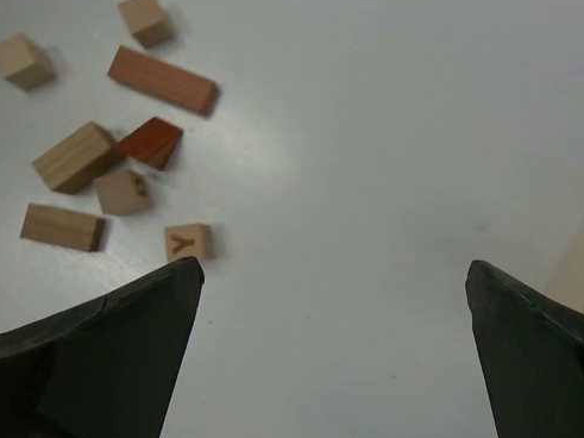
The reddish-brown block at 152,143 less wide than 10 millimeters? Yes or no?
no

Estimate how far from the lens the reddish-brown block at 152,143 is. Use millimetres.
392 millimeters

